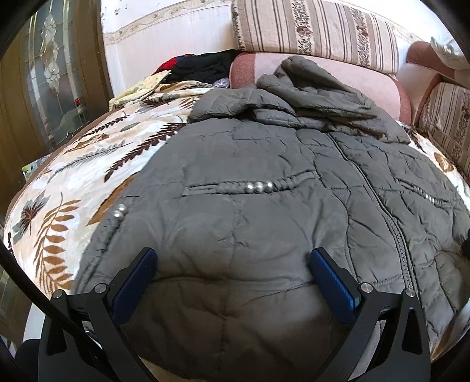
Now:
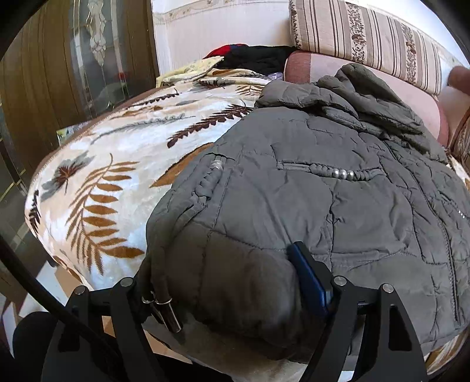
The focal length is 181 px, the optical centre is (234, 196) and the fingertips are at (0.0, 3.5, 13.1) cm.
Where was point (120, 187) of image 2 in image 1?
[66, 227]
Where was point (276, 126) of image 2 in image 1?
[193, 146]
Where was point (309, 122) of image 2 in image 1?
[235, 131]
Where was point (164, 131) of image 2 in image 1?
[104, 163]
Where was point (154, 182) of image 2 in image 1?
[89, 219]
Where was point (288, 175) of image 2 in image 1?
[189, 202]
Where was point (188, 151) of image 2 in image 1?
[118, 184]
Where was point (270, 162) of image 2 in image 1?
[176, 189]
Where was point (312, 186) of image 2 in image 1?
[215, 209]
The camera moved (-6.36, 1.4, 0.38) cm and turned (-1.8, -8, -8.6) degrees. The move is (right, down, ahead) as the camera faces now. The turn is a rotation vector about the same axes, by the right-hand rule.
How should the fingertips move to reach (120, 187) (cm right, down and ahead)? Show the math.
In image 1: (66, 227)
Lens distortion: too large to triangulate
Depth: about 18.1 cm
Right of the camera: about -13.3 cm
Down from the camera: about -1.1 cm
From the fingertips = (right, down, depth) - fingertips = (-13.3, -1.1, 18.1) - (0.0, 3.5, 13.1) = (-13.3, -4.6, 5.0) cm
Between the fingers? no
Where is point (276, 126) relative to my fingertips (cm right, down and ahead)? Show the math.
In image 1: (193, 146)
Lens distortion: too large to triangulate
Depth: about 22.1 cm
Right of the camera: about 5.5 cm
Down from the camera: about -9.1 cm
From the fingertips = (right, down, depth) - fingertips = (5.5, -9.1, 22.1) - (0.0, 3.5, 13.1) = (5.5, -12.6, 9.0) cm
Between the fingers? no
